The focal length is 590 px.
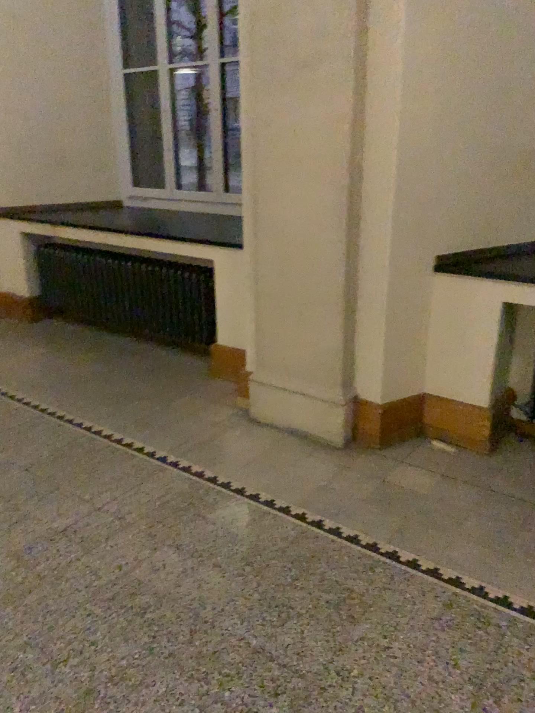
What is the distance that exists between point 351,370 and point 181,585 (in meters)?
1.34

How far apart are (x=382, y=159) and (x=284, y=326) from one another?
94 centimetres

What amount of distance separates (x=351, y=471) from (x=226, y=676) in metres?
1.26

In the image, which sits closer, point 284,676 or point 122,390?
point 284,676

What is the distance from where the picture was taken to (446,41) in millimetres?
2543

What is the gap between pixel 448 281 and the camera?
2838 mm

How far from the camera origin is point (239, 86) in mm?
2994

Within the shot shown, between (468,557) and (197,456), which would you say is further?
(197,456)

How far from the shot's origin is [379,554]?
2.24 meters

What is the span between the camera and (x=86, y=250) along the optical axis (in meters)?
4.51

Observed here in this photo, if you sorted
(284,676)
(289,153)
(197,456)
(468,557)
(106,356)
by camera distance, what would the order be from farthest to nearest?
(106,356) → (197,456) → (289,153) → (468,557) → (284,676)

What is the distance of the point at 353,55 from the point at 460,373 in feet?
5.12

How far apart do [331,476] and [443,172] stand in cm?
150

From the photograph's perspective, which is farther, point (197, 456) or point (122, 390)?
point (122, 390)

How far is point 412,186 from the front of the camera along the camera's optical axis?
269cm

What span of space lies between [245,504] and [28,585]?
90 cm

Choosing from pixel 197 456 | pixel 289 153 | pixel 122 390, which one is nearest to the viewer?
pixel 289 153

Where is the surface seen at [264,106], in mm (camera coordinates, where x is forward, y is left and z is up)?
(2836, 8, 1160)

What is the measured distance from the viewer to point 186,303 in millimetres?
4082

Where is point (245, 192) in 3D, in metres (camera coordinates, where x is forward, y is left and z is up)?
(3.09, 0.11, 0.81)

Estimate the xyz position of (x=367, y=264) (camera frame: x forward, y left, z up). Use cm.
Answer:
(279, -48, 39)

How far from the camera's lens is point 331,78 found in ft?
8.28

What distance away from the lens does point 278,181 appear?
9.37 feet
